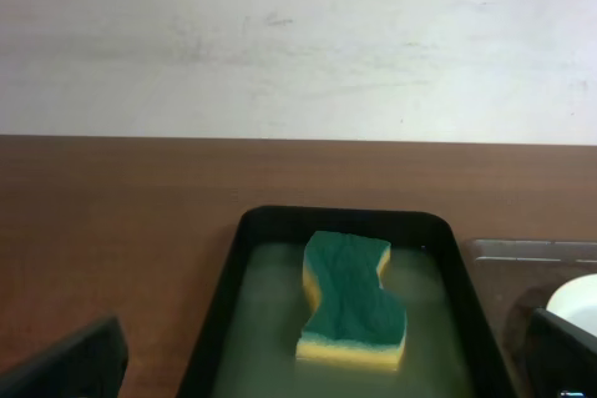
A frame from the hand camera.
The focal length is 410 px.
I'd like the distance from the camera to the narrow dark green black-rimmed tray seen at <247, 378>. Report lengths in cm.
26.2
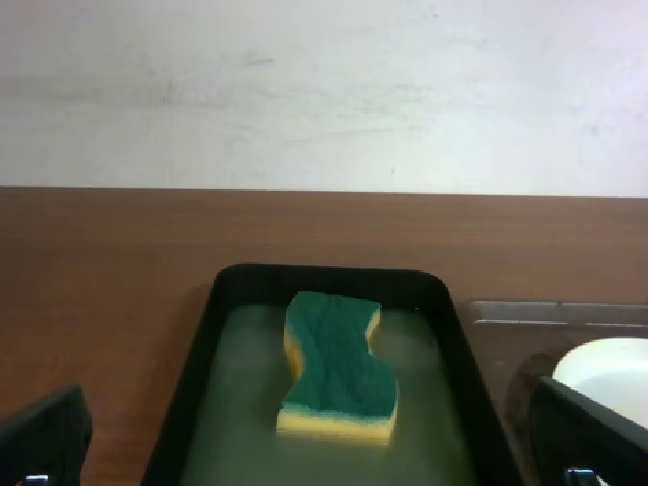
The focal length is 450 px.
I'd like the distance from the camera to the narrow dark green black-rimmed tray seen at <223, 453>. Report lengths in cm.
26.2
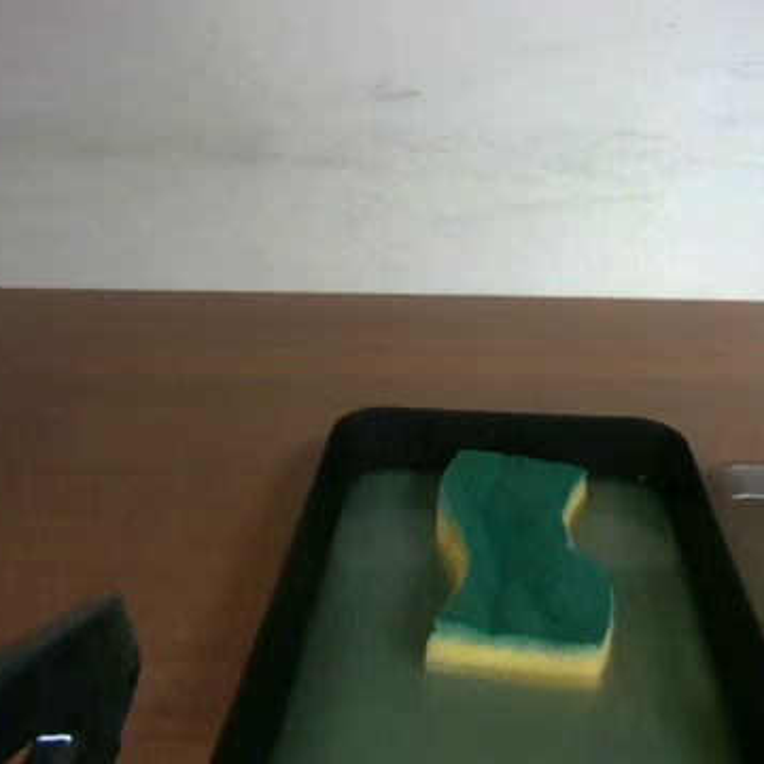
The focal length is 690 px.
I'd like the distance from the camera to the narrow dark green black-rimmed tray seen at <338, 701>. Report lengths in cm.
26.2
